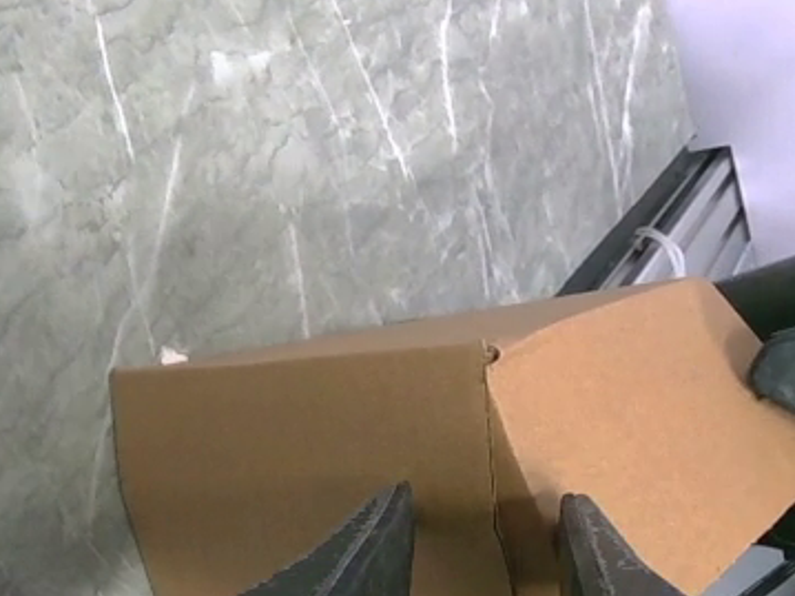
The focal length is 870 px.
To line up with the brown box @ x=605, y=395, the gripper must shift right.
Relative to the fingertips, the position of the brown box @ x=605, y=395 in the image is higher.
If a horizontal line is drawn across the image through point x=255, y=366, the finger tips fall below it.
